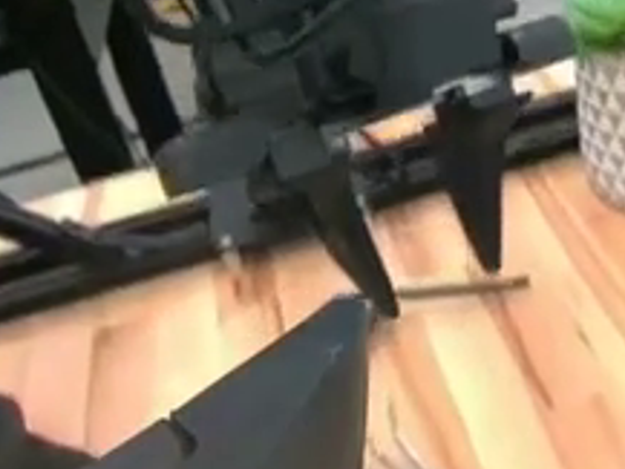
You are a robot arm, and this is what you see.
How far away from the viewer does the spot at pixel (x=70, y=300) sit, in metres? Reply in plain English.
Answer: Seen from the camera, the spot at pixel (x=70, y=300) lies at a depth of 0.768 metres.
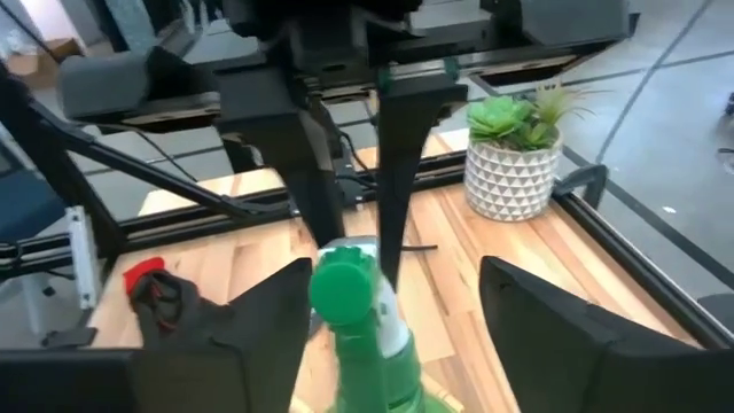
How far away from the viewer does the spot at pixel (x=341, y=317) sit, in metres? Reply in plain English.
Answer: Seen from the camera, the spot at pixel (x=341, y=317) lies at a depth of 0.081 metres.
